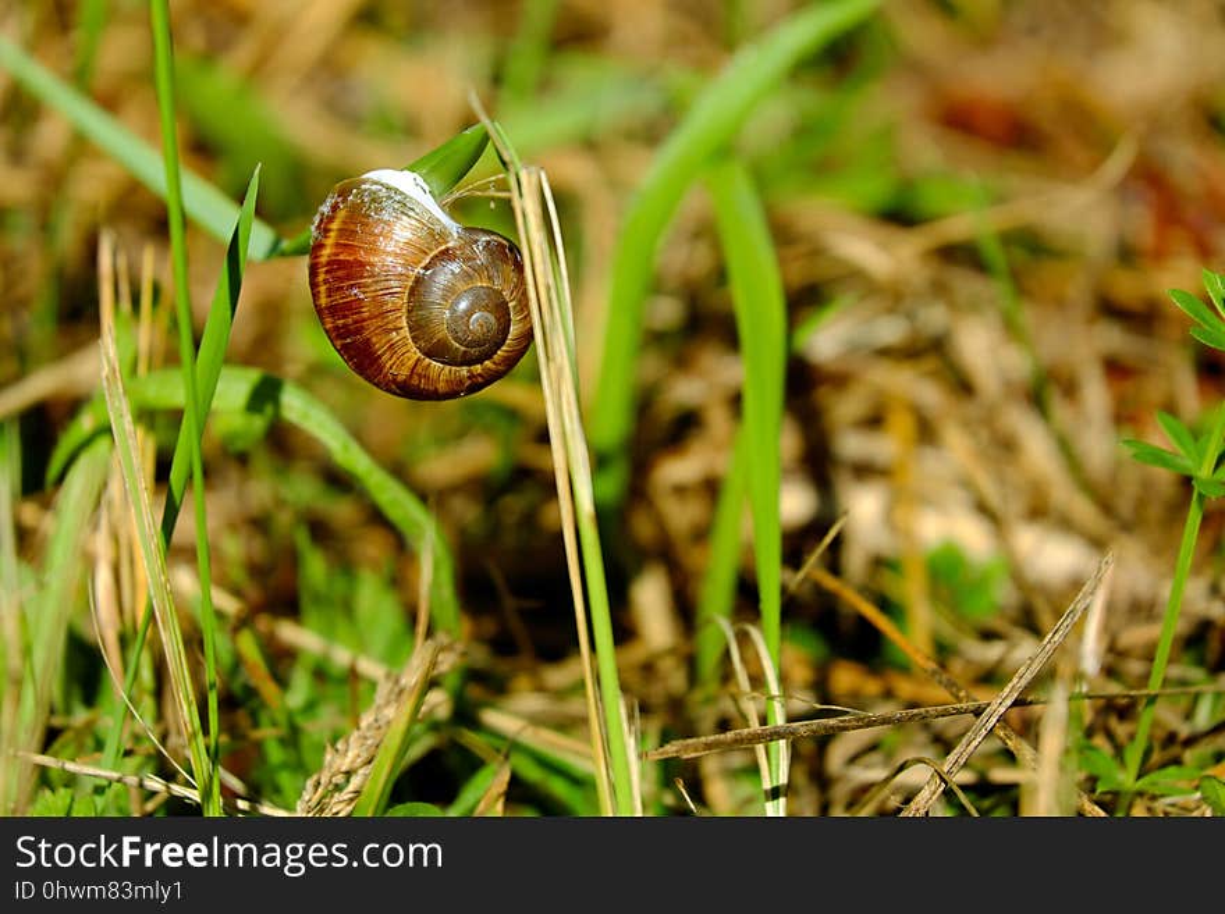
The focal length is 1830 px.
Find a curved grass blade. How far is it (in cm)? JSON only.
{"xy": [762, 388], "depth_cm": 18.7}
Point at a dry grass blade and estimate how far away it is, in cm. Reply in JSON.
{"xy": [571, 469], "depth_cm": 15.9}
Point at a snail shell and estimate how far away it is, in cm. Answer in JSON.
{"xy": [415, 288], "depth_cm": 15.3}
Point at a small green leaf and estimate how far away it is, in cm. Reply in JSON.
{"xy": [451, 160], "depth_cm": 15.5}
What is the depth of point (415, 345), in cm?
15.5
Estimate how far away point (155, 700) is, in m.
0.186
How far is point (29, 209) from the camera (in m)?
0.271
